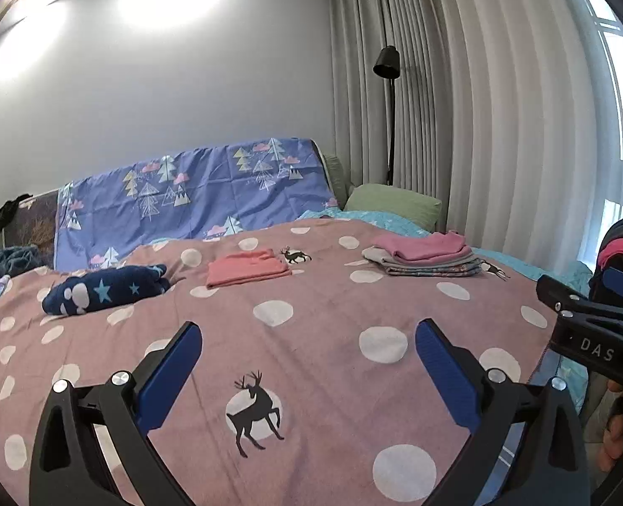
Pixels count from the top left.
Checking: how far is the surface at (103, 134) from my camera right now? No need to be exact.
95 cm
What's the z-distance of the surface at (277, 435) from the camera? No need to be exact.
22 cm
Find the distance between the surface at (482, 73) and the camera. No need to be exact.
73 cm
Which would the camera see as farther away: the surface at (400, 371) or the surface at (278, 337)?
The surface at (278, 337)
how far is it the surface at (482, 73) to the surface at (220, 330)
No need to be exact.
134 cm
